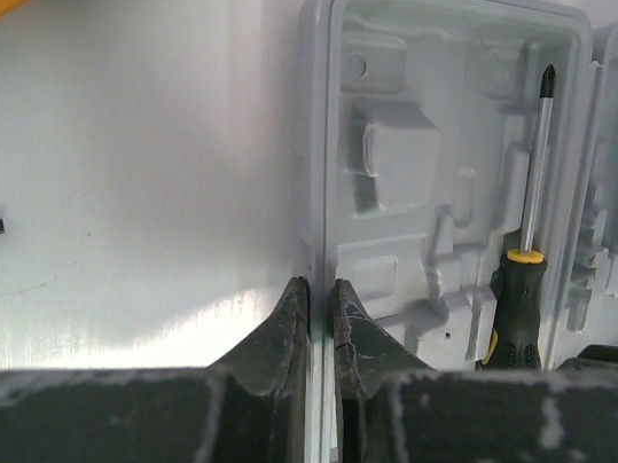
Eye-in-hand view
### Is it the case that pixel <509, 216> is closer to the camera than pixel <125, 227>? True or false?
false

### Is it the case that pixel <500, 332> is closer to the camera than pixel <108, 174>? True or false?
false

### Is it the case that pixel <448, 274> is closer to the camera than pixel <411, 409>? True or false?
false

### Could you check if pixel <72, 366> is closer to the camera than 4 inches? True or false?
false

